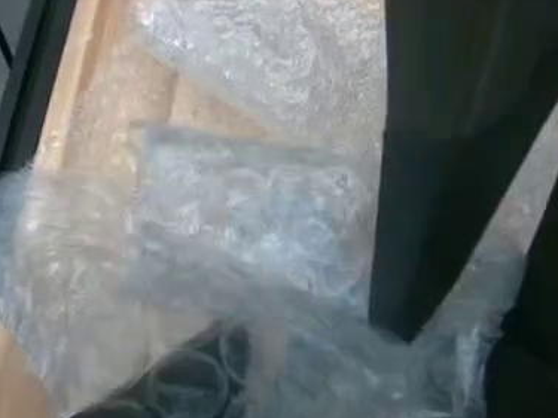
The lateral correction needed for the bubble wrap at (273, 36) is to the left.
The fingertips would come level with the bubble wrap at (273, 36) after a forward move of 0.153 metres.
